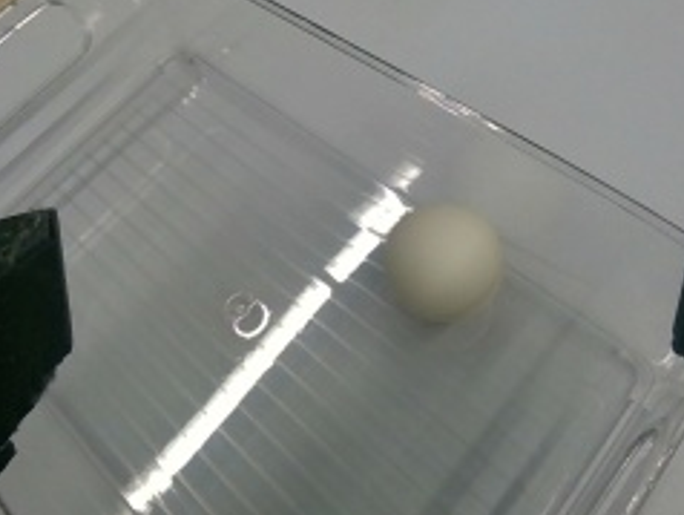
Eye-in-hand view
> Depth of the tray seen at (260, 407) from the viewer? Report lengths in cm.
Around 22.4 centimetres.
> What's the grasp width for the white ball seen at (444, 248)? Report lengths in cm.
Maybe 3.9 centimetres.
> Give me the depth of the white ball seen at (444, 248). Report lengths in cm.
Around 20.9 centimetres.
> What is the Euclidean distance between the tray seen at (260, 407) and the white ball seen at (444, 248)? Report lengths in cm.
roughly 8.7 centimetres
